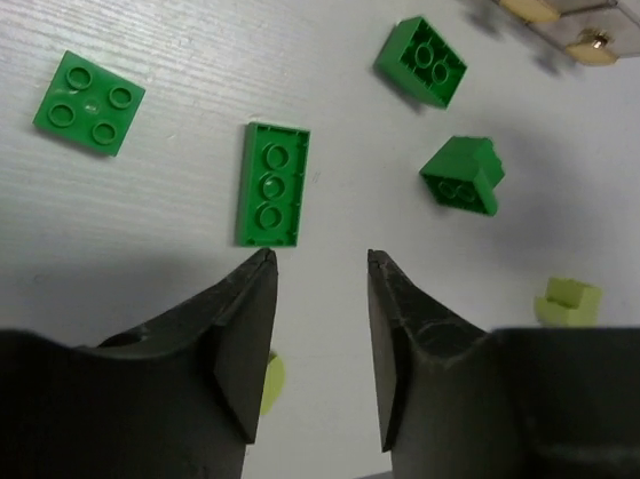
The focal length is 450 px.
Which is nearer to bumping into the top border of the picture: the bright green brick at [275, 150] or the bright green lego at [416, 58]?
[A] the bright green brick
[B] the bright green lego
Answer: B
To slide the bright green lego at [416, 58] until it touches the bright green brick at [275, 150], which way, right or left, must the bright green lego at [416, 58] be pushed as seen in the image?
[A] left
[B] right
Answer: A
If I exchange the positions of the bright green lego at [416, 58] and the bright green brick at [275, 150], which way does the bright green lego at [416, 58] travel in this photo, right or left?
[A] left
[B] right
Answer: A
